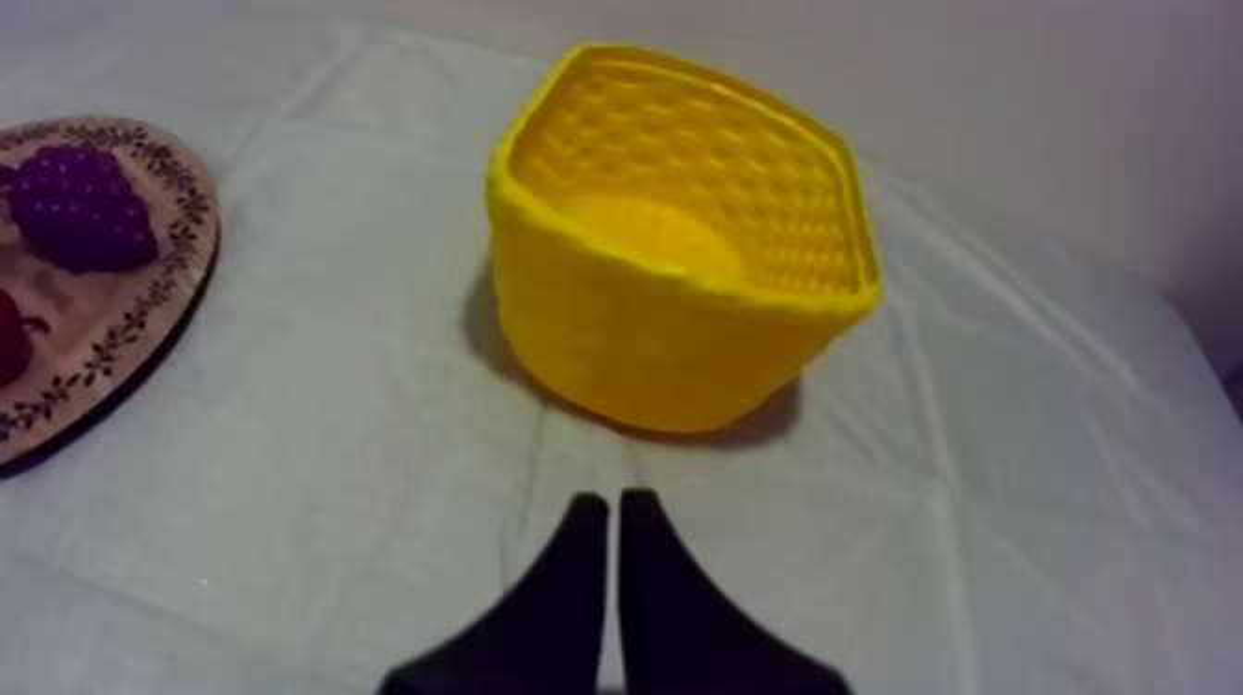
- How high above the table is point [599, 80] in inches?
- About 3.3 inches
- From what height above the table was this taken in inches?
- About 10.4 inches
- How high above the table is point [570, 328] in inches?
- About 2.3 inches
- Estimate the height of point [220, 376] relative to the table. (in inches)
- About 0.0 inches
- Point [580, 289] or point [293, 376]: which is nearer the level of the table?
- Point [293, 376]
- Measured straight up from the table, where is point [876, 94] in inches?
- About 2.5 inches
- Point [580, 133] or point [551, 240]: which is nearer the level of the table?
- Point [580, 133]
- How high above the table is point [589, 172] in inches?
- About 0.8 inches
